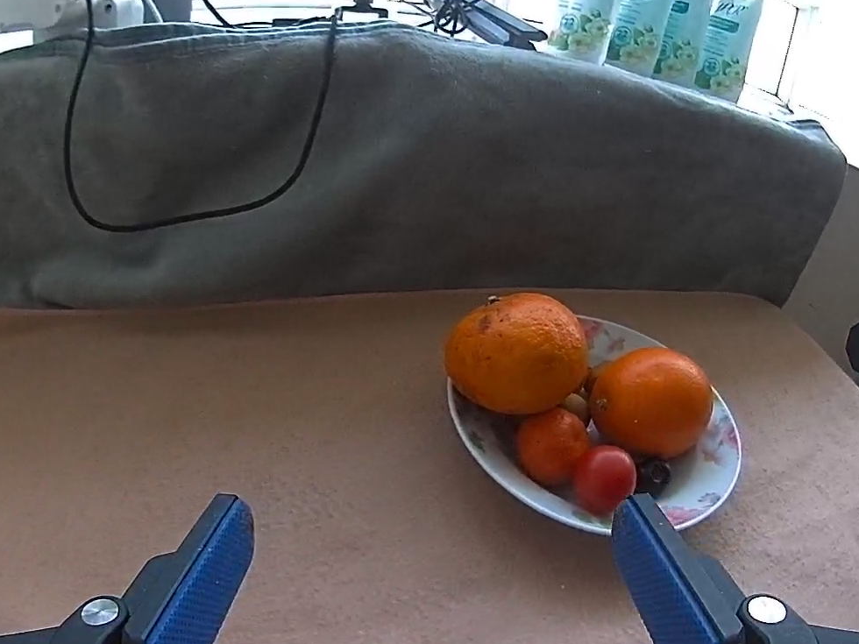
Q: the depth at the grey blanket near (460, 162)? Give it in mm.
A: It's 323 millimetres away.
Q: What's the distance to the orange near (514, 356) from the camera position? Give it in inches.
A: Estimated at 9.8 inches.
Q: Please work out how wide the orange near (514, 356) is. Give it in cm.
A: Looks like 7.1 centimetres.
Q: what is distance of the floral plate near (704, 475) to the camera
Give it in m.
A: 0.271 metres from the camera.
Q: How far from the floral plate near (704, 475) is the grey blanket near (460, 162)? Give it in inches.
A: 9.4 inches or so.
